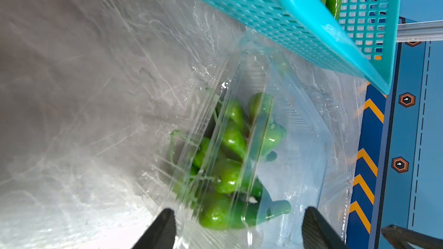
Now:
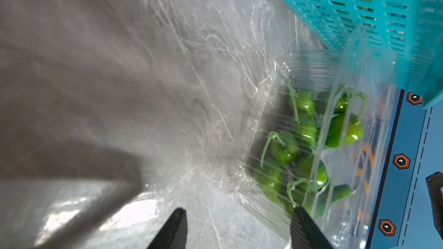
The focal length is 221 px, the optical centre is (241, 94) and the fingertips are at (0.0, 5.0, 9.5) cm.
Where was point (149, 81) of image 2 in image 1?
[98, 48]
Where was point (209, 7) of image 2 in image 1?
out of view
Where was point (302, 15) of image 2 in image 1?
[245, 23]
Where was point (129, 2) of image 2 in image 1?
out of view
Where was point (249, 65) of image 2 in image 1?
[195, 48]
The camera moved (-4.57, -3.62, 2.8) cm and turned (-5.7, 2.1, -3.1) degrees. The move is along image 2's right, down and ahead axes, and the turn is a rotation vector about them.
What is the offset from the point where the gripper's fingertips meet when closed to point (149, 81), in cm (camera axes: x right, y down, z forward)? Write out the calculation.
Same point in image 1: (98, 48)
Lens distortion: small
With the camera's turn undone = (98, 48) rotated by (5.7, -2.1, 3.1) degrees = (85, 15)
Parallax in y = 15 - 81 = -66 px
Pixels from centre = 15 - 94 = -79 px
Depth = (focal length × move down - pixels from centre × move ahead) / parallax = (221 × (-3.62) - (-79) × 2.8) / (-66) = (-800.02 - (-221.2)) / (-66) = -578.82 / (-66) = 8.8 cm
Right of the camera = (x - centre x) × depth / focal length = (149 - 241) × 8.8 / 221 = -3.7 cm
Down from the camera = (y - centre y) × depth / focal length = (81 - 94) × 8.8 / 221 = -0.5 cm
Offset = (right, down, depth) - fingertips = (-3.7, -0.5, 8.8) - (0.0, 5.0, 9.5) = (-3.7, -5.5, -0.7) cm
If I closed now, would that point be between the fingertips? no
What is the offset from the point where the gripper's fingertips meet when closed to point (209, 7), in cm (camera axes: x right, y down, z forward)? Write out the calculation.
Same point in image 1: out of view, so can't triangulate
Estimated depth ≈ 10.8 cm
Right of the camera ≈ -1.6 cm
Down from the camera ≈ -4.0 cm
Offset = (right, down, depth) - fingertips = (-1.6, -4.0, 10.8) - (0.0, 5.0, 9.5) = (-1.6, -9.0, 1.3) cm
If I closed now, would that point be between the fingertips? no
